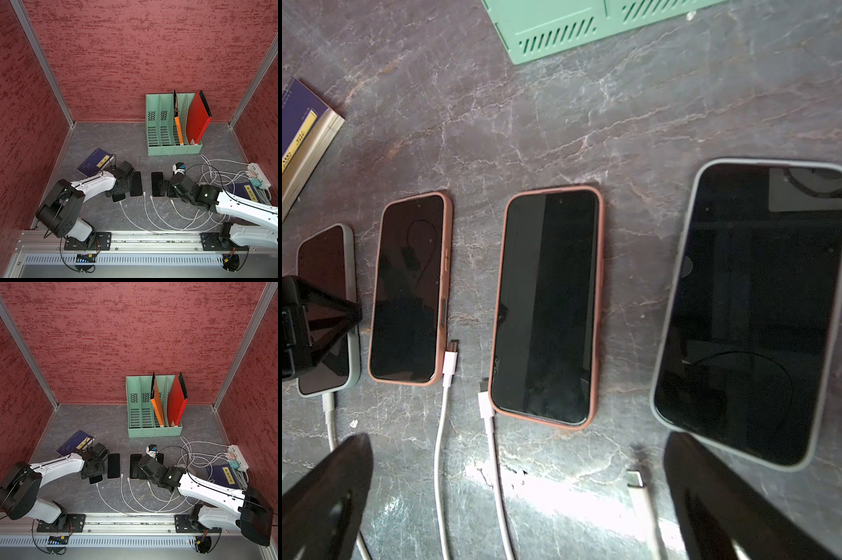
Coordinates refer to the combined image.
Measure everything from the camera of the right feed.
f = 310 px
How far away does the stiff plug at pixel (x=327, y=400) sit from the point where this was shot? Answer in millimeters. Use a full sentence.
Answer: Measured from the camera, the stiff plug at pixel (x=327, y=400) is 257 mm away.
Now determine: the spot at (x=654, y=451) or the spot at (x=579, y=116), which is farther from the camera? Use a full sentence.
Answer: Of the spot at (x=654, y=451) and the spot at (x=579, y=116), the more remote from the camera is the spot at (x=579, y=116).
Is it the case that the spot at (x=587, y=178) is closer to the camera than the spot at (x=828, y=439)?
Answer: No.
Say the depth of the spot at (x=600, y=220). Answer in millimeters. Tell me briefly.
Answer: The spot at (x=600, y=220) is at a depth of 220 mm.
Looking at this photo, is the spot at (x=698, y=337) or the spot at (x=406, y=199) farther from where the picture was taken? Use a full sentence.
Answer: Of the spot at (x=698, y=337) and the spot at (x=406, y=199), the camera is farther from the spot at (x=406, y=199).
